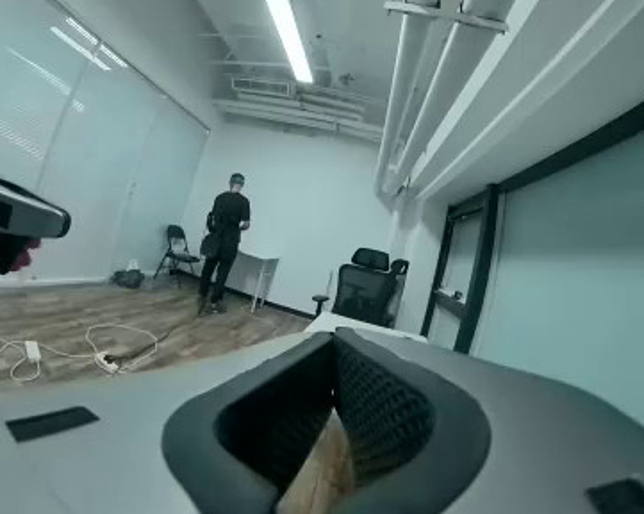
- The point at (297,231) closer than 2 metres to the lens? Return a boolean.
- False
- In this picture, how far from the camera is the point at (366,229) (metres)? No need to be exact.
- 3.83 metres
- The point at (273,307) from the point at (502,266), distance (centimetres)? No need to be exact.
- 319 centimetres
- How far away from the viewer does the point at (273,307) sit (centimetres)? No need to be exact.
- 404 centimetres
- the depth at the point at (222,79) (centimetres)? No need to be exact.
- 363 centimetres
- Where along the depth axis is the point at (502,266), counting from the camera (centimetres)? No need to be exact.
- 152 centimetres
